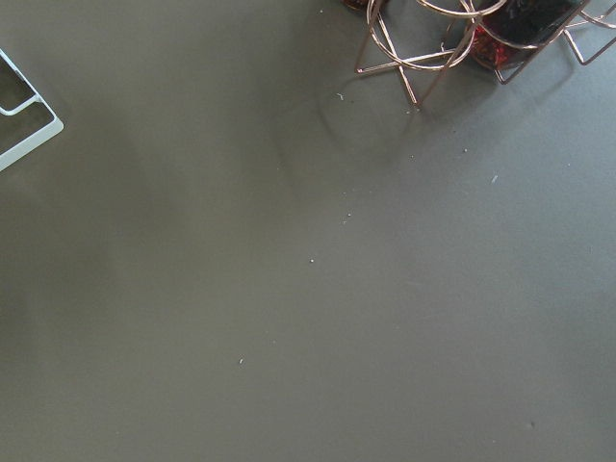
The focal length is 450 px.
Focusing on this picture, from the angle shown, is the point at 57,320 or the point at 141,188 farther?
the point at 141,188

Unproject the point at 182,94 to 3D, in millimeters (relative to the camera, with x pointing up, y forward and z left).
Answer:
(116, 375, 105)

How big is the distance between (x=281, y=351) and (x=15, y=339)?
0.616 feet

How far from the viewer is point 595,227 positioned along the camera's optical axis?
0.394m

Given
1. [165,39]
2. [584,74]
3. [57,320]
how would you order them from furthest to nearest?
[584,74] → [165,39] → [57,320]

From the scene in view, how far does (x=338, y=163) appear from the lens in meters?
0.378

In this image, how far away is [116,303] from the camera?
12.94 inches

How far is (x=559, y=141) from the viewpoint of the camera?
411mm

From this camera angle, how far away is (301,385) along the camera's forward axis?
1.086ft

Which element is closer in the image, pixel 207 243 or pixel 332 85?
pixel 207 243

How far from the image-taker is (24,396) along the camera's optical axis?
1.006 feet

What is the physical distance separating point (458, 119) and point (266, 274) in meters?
0.222

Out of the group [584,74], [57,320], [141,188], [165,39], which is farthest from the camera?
[584,74]

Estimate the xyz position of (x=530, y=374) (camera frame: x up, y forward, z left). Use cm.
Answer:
(-11.2, 35.4, -17.6)

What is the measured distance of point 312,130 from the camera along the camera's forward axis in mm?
382

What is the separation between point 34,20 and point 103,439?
34.0 centimetres

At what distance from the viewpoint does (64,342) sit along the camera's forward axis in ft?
1.044

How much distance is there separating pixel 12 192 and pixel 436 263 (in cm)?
33.6

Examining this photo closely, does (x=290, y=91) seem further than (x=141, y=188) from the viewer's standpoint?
Yes

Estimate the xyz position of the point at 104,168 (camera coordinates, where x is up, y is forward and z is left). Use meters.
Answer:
(0.051, 0.351, 0.160)

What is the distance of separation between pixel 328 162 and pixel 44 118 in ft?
0.751

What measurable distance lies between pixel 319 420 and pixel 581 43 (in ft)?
1.420

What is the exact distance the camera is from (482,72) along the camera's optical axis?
418 mm
